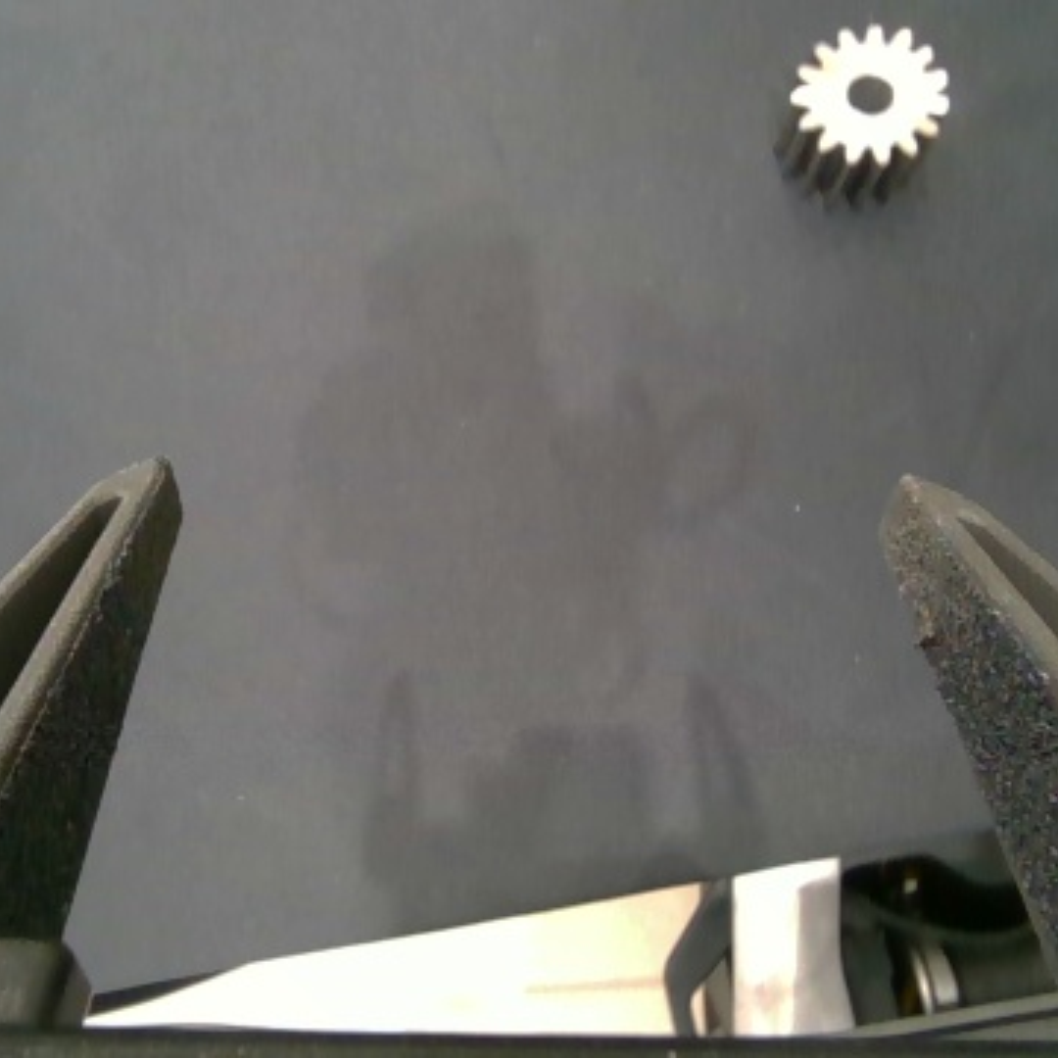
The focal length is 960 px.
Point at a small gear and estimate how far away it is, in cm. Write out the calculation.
Position in the image: (874, 89)
Endpoints: (800, 69), (920, 154)
Apparent size = √((920 - 800)² + (154 - 69)²) = 147 px
Actual size ≈ 5.0 cm
Distance from the camera = focal length · actual size / apparent size = 960 · 5.0 / 147 = 32.7 cm
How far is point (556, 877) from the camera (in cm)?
31.7
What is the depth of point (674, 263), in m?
0.348
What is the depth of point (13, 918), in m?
0.077
